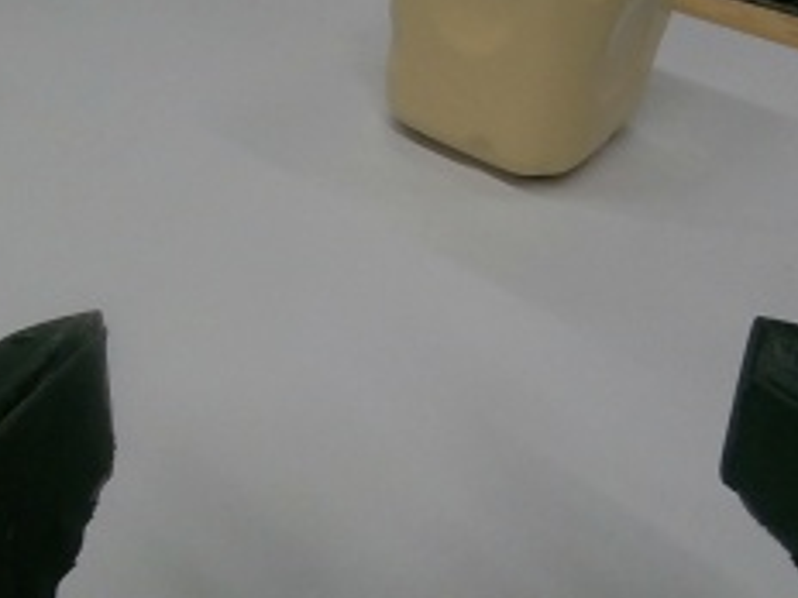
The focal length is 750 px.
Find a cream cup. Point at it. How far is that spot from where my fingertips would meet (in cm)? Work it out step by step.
Where the fingertips would meet: at (401, 362), depth ≈ 11.2 cm
Cream cup: at (534, 25), depth ≈ 22.9 cm
Ahead = object depth - fingertip depth = 22.9 - 11.2 = 11.7 cm
Right of the fingertips ≈ 5.0 cm
Down from the fingertips ≈ -9.7 cm
Straight-line distance = √(ahead² + right² + down²) = √(11.7² + 5.0² + (-9.7)²) = 16.0 cm
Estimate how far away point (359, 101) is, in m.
0.315
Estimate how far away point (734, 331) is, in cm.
22.2
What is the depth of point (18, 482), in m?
0.073
